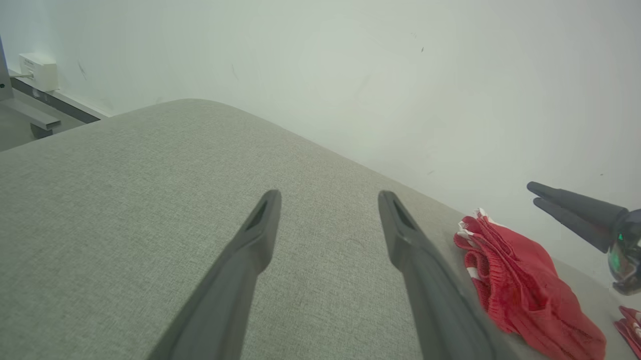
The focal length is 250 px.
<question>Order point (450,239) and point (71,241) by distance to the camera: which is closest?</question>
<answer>Point (71,241).</answer>
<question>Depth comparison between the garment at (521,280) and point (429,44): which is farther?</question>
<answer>Point (429,44).</answer>
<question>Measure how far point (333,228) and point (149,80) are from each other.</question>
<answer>Around 69.1 centimetres.</answer>
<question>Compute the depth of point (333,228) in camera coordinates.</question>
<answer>Around 27.8 centimetres.</answer>
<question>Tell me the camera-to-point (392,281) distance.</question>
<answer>Around 24.7 centimetres.</answer>
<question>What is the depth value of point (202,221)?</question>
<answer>Around 22.8 centimetres.</answer>
